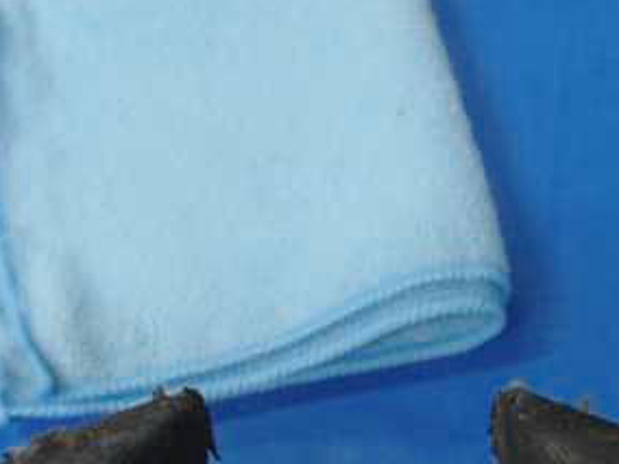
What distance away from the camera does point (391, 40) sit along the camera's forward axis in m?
0.418

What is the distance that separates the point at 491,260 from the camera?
0.361 metres

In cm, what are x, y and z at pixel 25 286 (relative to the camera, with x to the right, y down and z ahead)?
(-7.6, 1.5, 38.1)

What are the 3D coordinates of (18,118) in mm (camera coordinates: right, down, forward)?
(-84, -33, 420)

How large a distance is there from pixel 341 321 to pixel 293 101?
8.1cm

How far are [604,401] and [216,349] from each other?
0.328 feet

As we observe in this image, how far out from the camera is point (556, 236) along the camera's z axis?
0.388m

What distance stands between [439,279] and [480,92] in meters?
0.086

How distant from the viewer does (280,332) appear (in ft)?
1.185

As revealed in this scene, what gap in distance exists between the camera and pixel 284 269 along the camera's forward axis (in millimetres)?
374

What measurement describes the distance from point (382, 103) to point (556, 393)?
3.88 inches

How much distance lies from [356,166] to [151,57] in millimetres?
78

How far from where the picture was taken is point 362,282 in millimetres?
364

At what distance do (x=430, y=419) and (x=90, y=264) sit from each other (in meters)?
0.100

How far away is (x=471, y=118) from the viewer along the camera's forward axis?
0.416m

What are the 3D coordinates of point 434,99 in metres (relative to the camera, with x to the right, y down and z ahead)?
(0.035, -0.037, 0.401)

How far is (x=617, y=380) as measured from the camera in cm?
35.9

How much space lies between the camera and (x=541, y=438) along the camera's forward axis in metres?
0.129
